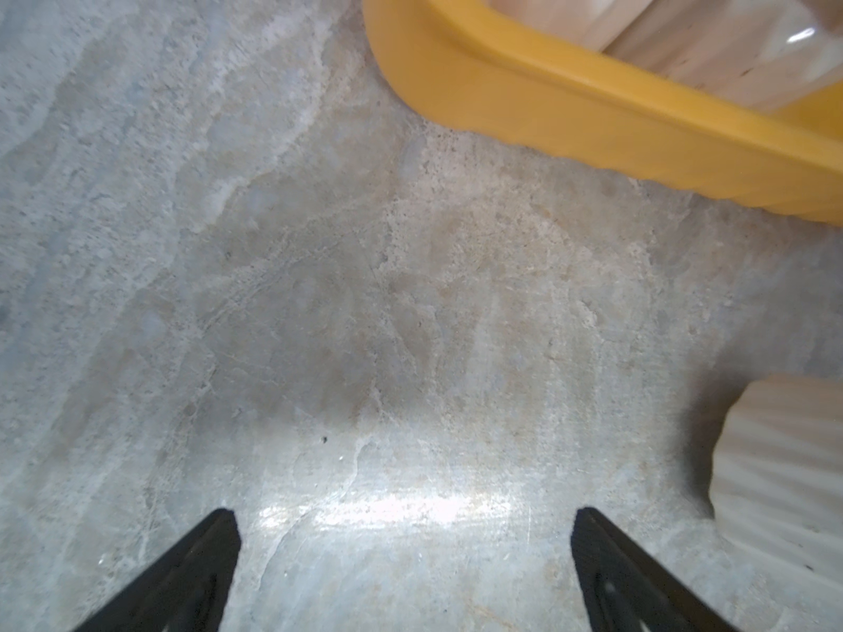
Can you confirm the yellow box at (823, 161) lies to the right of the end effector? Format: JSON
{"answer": true}
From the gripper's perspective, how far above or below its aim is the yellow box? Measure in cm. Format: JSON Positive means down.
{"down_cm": -8.0}
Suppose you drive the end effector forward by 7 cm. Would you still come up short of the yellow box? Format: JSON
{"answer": false}
